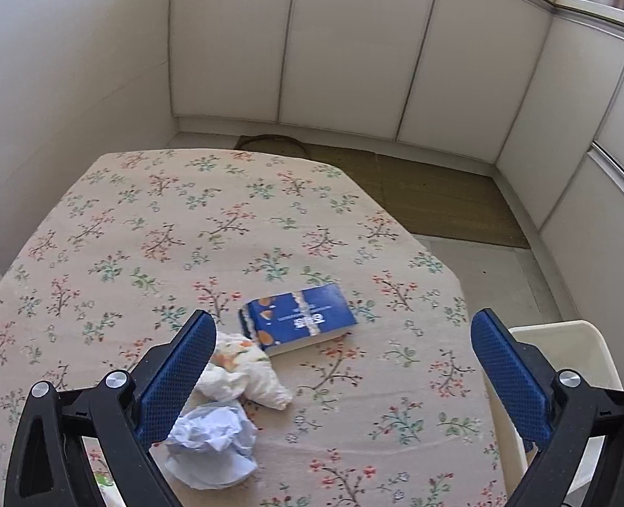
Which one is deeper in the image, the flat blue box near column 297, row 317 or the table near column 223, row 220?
table
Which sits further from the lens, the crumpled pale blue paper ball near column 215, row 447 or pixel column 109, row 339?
pixel column 109, row 339
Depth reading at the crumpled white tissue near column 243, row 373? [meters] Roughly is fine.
0.24
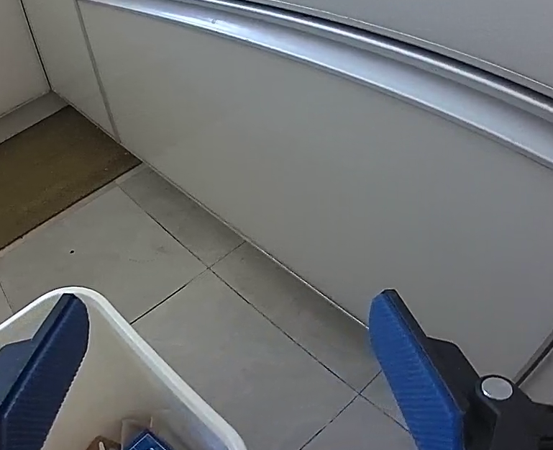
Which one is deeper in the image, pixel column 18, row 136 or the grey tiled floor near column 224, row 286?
pixel column 18, row 136
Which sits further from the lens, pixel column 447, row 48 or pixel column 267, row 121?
pixel column 267, row 121
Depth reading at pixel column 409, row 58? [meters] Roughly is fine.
0.25
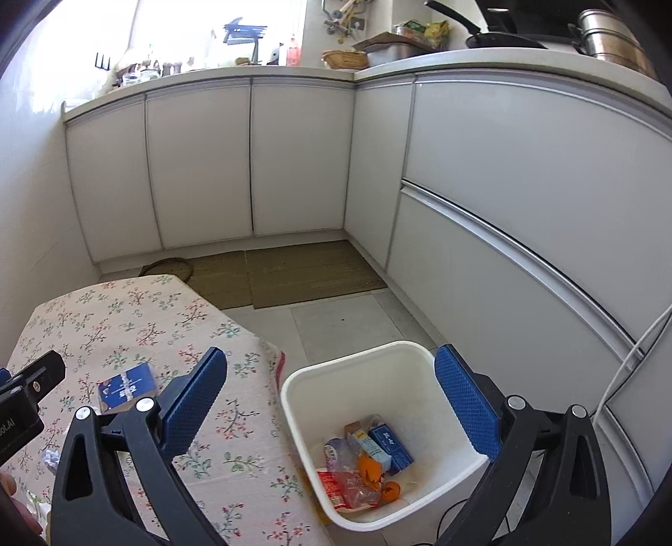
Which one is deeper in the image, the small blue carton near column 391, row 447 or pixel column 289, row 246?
pixel column 289, row 246
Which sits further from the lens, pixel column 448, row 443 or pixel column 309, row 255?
pixel column 309, row 255
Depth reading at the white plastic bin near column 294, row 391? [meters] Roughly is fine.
0.31
